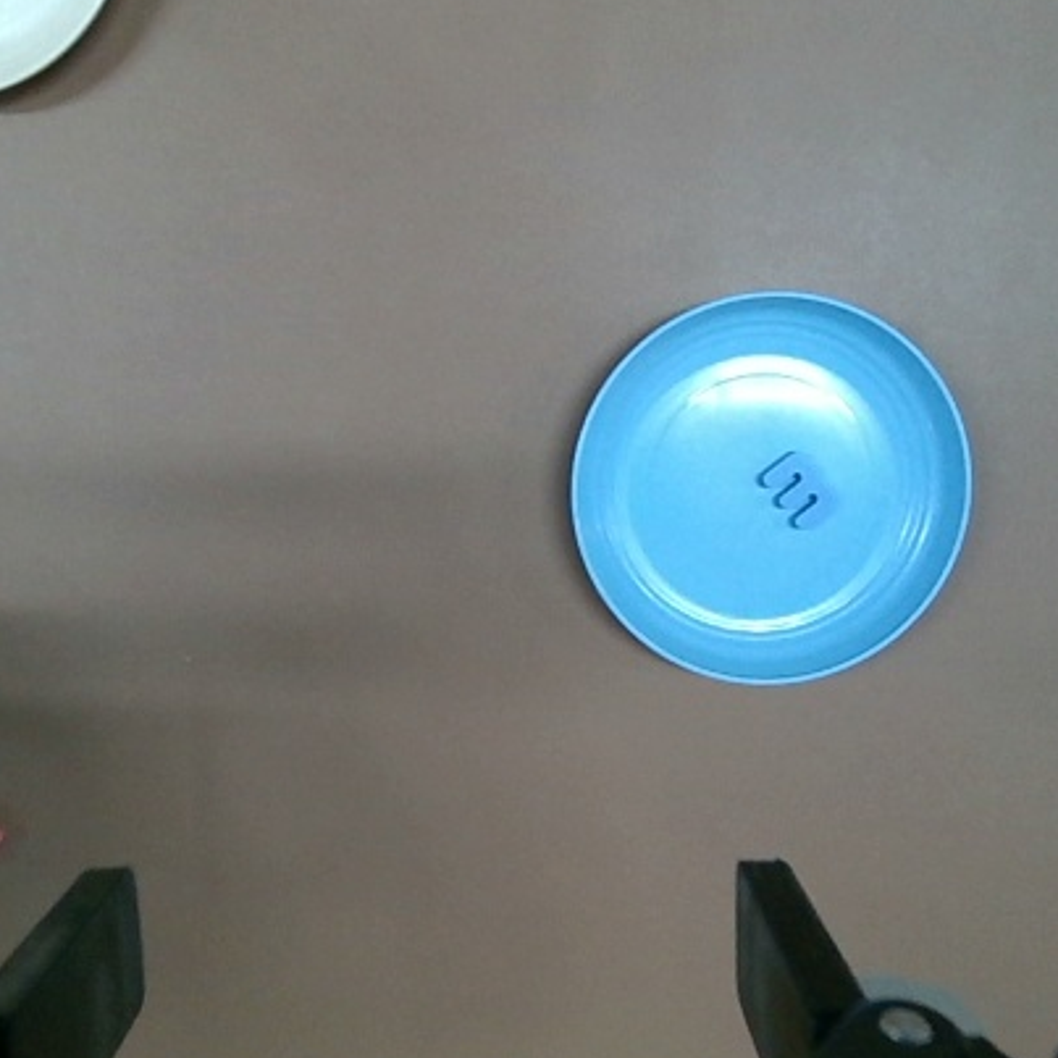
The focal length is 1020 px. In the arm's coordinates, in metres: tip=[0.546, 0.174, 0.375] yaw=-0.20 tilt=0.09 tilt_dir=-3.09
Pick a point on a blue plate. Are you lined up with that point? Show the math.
Blue plate: at (773, 479)
Spot straight below the gripper: (539, 522)
Offset right in the picture ~ 0.120 m
Offset up in the picture ~ 0.022 m
Picture right, in the arm's axes = (cos(yaw), sin(yaw)) = (cos(-0.20), sin(-0.20)) = (0.980, -0.199)
Picture up, in the arm's axes = (-sin(yaw), cos(yaw)) = (0.199, 0.980)
Move = offset right * picture right + offset up * picture up = 0.120 * (0.980, -0.199) + 0.022 * (0.199, 0.980) = (0.122, -0.002) m
New position = tip + move = (0.546, 0.174) + (0.122, -0.002) = (0.668, 0.172) m
Distance to move = sqrt(0.122**2 + (-0.002)**2) = 0.122 m
Lined up (within 0.02 m)? 0.122 >= 0.02, so no
